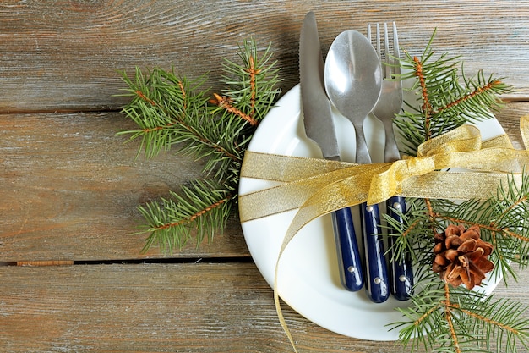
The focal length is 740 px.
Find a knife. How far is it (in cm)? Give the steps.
Location: (327, 144)
Edge pixels: (307, 14), (355, 289)
Size in the image = √((355 - 307)² + (289 - 14)²) = 279 px
Physical size ≈ 21.3 cm
Distance = focal length · physical size / size in the image = 740 · 21.3 / 279 = 56.5 cm
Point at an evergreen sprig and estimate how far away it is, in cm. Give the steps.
Location: (199, 140)
Edge pixels: (164, 252), (245, 41)
Size in the image = √((245 - 164)² + (252 - 41)²) = 226 px
Physical size ≈ 17.5 cm
Distance = focal length · physical size / size in the image = 740 · 17.5 / 226 = 57.3 cm
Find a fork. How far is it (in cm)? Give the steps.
Location: (393, 151)
Edge pixels: (385, 24), (400, 299)
Size in the image = √((400 - 385)² + (299 - 24)²) = 275 px
Physical size ≈ 20.7 cm
Distance = focal length · physical size / size in the image = 740 · 20.7 / 275 = 55.7 cm
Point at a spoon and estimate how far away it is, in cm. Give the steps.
Location: (355, 107)
Edge pixels: (347, 30), (380, 302)
Size in the image = √((380 - 347)² + (302 - 30)²) = 274 px
Physical size ≈ 20.8 cm
Distance = focal length · physical size / size in the image = 740 · 20.8 / 274 = 56.2 cm
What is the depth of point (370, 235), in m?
0.55
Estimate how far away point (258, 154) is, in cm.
56.7
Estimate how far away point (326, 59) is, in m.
0.57
